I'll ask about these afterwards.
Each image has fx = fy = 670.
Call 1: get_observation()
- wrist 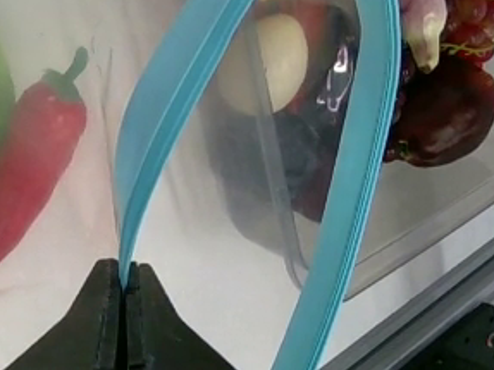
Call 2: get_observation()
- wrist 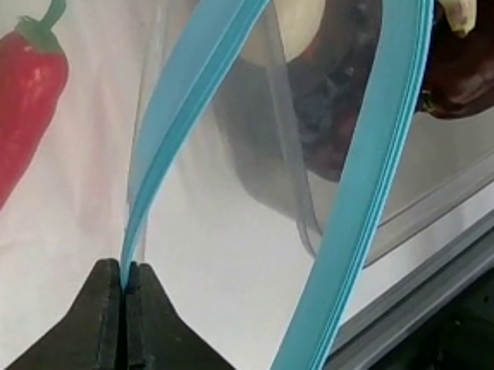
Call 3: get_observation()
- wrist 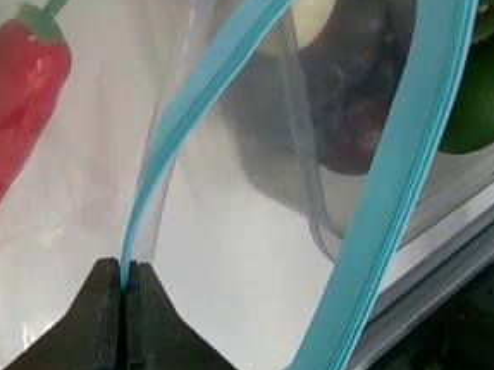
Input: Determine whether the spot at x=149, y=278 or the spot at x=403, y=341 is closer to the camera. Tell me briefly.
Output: The spot at x=149, y=278, I think.
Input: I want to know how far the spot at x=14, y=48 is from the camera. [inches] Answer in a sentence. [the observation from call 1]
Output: It's about 13 inches away.
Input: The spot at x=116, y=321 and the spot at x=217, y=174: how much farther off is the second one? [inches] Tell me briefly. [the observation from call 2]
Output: Looks like 12 inches.
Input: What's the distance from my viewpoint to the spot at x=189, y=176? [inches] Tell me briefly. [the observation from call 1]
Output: Maybe 17 inches.
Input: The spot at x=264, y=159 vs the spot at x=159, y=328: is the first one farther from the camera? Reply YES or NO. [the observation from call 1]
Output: YES
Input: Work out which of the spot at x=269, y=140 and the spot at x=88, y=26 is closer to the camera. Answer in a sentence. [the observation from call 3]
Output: The spot at x=88, y=26 is nearer.
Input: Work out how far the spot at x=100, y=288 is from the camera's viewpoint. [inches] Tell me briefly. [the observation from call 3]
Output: Maybe 5 inches.
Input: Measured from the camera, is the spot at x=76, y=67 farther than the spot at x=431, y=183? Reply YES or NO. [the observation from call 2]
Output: NO
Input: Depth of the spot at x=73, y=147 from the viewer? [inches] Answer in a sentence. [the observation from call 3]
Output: The depth is 13 inches.
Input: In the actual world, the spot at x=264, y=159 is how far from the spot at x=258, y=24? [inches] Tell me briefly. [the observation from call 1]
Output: Approximately 3 inches.
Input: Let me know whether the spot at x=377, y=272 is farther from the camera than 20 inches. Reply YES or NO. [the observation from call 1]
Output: NO
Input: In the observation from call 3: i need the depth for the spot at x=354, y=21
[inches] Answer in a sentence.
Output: The spot at x=354, y=21 sits about 15 inches away.
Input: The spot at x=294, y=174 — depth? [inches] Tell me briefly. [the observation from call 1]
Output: Close to 16 inches.
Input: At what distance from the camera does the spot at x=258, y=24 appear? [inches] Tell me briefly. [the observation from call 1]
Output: Estimated at 15 inches.
